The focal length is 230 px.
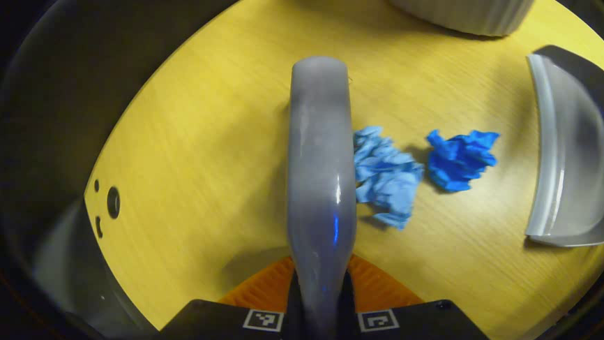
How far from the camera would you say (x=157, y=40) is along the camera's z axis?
207 millimetres

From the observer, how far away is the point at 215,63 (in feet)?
0.70

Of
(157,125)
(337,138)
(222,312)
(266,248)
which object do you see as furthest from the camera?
(157,125)

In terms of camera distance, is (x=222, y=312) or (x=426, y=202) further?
(x=426, y=202)

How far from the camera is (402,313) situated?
6.3 cm

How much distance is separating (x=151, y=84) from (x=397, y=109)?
0.33 metres

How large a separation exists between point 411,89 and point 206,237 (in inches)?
8.49

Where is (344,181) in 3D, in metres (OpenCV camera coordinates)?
(0.020, 0.006, 0.101)

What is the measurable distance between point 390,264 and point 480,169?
0.295ft

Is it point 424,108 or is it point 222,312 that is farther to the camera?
point 424,108

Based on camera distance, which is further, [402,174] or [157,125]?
[157,125]

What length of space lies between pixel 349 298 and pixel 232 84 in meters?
0.21

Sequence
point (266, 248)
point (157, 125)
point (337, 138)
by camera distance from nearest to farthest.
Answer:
1. point (337, 138)
2. point (266, 248)
3. point (157, 125)

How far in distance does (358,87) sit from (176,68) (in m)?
0.25

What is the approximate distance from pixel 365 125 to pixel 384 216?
7.3 cm

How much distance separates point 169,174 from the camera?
20.0cm

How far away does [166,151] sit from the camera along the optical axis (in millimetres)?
209

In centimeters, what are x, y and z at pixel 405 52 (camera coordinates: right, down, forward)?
(8.7, -11.3, 15.0)

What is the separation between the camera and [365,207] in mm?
140

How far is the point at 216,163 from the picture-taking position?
0.599 ft

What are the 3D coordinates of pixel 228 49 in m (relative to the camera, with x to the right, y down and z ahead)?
(-0.089, -0.154, 0.213)

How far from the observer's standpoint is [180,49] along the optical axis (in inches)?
9.89

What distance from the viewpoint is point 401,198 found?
0.390 ft
